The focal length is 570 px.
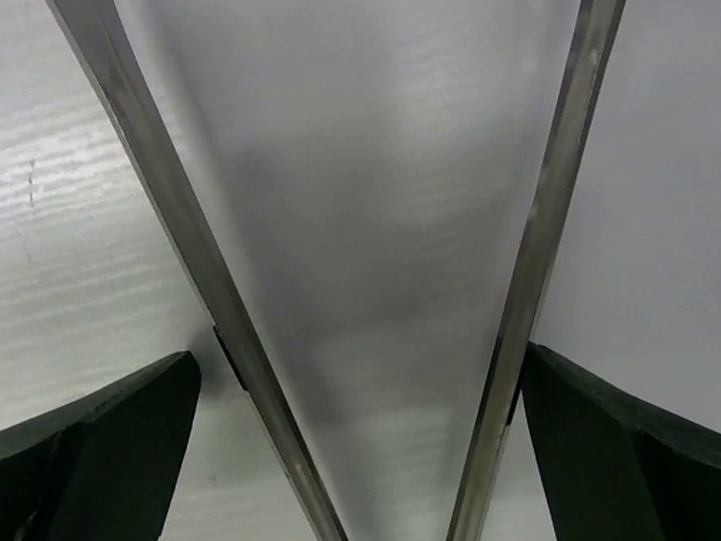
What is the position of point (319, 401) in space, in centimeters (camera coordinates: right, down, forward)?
(-1.2, 3.8, 16.1)

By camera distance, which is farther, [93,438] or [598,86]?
[598,86]

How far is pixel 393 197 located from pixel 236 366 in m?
0.062

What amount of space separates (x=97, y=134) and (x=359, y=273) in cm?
7.1

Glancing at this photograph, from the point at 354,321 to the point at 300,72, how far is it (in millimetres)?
65

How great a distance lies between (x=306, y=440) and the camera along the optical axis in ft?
0.538

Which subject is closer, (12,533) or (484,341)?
(12,533)

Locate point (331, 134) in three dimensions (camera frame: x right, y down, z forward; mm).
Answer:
(-7, -33, 139)

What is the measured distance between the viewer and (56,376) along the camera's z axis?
15.2 cm

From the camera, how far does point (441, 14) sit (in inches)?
5.21

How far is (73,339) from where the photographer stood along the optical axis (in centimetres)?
14.9

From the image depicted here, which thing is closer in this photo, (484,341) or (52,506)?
(52,506)

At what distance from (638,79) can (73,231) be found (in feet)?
0.479

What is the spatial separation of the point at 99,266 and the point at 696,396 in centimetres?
17.7

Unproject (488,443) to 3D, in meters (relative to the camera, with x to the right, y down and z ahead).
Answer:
(0.039, 0.052, 0.167)

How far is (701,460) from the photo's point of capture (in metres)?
0.071

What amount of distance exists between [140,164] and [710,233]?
152 millimetres

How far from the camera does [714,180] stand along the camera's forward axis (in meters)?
0.149

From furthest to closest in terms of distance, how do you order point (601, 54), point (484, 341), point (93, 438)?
point (484, 341) > point (601, 54) > point (93, 438)

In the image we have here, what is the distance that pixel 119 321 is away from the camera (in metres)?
0.149

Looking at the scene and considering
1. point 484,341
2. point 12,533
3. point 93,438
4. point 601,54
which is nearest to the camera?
point 12,533

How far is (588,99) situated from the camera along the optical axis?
0.461 ft

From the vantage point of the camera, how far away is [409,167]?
14.3cm
